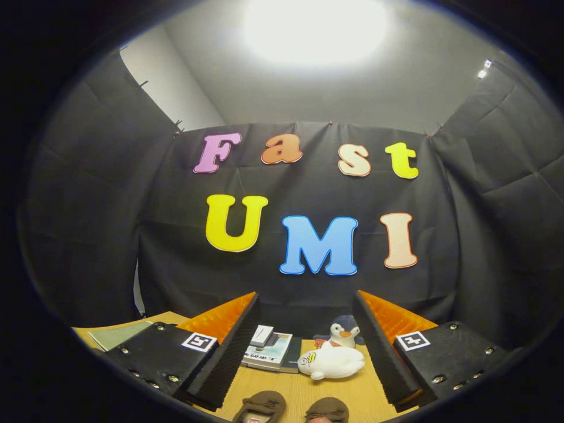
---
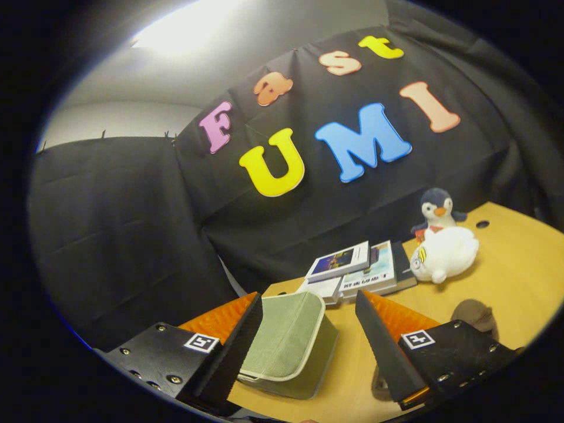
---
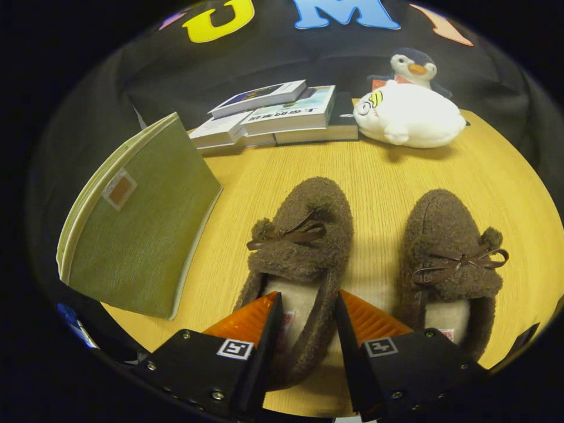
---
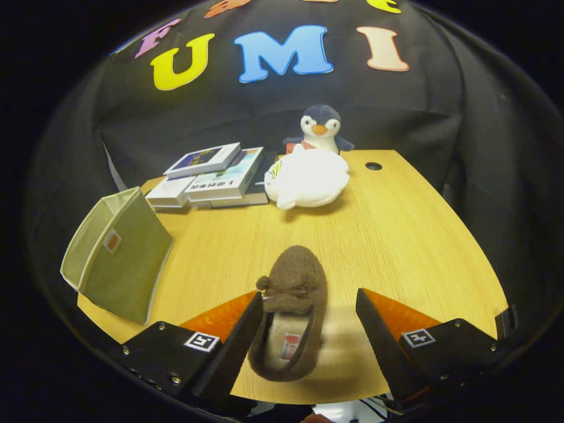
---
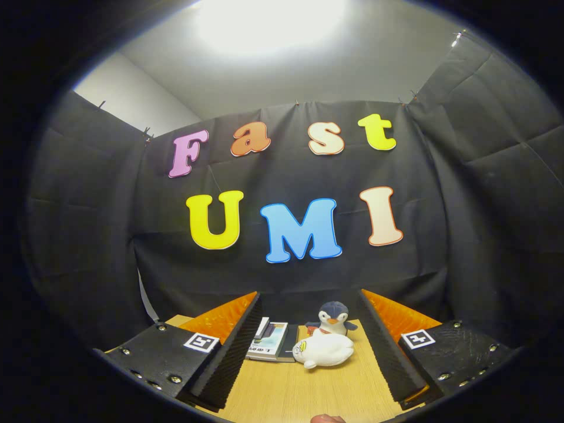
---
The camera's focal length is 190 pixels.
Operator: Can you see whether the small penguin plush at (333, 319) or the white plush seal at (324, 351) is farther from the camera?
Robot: the small penguin plush
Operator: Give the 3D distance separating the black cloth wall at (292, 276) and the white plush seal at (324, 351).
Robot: 47.4 cm
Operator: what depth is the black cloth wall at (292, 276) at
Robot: 86.4 cm
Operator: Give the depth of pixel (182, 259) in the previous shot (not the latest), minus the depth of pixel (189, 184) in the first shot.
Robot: -74.0 cm
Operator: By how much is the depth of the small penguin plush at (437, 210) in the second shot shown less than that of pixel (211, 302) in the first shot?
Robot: 42.6 cm
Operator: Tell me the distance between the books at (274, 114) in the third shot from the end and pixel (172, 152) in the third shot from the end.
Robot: 20.4 cm
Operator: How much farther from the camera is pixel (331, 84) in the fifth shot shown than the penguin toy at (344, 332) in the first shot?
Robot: 145.0 cm
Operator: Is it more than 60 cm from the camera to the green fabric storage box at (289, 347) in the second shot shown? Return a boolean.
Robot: false
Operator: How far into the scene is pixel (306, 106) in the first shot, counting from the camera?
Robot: 232.6 cm
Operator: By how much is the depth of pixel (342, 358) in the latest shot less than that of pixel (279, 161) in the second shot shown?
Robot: 57.4 cm
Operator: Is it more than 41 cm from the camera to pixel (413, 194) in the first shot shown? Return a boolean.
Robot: true
